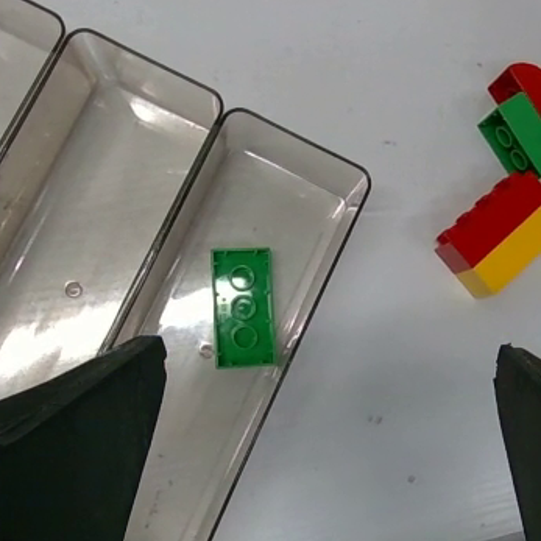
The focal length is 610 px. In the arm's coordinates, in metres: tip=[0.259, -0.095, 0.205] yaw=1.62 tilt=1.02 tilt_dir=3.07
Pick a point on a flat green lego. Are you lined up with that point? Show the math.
Flat green lego: pixel (242, 307)
Spot straight below the gripper: (279, 360)
Offset right in the picture ≈ -0.020 m
Offset up in the picture ≈ 0.028 m
Picture right, in the arm's axes = (cos(yaw), sin(yaw)) = (cos(1.62), sin(1.62)) = (-0.049, 0.999)
Picture up, in the arm's axes = (-sin(yaw), cos(yaw)) = (-0.999, -0.049)
Move = offset right * picture right + offset up * picture up = -0.020 * (-0.049, 0.999) + 0.028 * (-0.999, -0.049) = (-0.027, -0.021) m
Goal = tip + move = (0.259, -0.095) + (-0.027, -0.021) = (0.232, -0.116) m
Distance to move = sqrt((-0.027)^2 + (-0.021)^2) = 0.034 m
Lined up (within 0.02 m)? 0.034 >= 0.02, so no
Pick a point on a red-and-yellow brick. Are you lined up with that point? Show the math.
Red-and-yellow brick: pixel (504, 231)
Spot straight below the gripper: (279, 360)
Offset right in the picture ≈ 0.121 m
Offset up in the picture ≈ 0.071 m
Picture right, in the arm's axes = (cos(yaw), sin(yaw)) = (cos(1.62), sin(1.62)) = (-0.049, 0.999)
Picture up, in the arm's axes = (-sin(yaw), cos(yaw)) = (-0.999, -0.049)
Move = offset right * picture right + offset up * picture up = 0.121 * (-0.049, 0.999) + 0.071 * (-0.999, -0.049) = (-0.077, 0.117) m
Goal = tip + move = (0.259, -0.095) + (-0.077, 0.117) = (0.182, 0.022) m
Distance to move = sqrt((-0.077)^2 + 0.117^2) = 0.140 m
Lined up (within 0.02 m)? 0.140 >= 0.02, so no
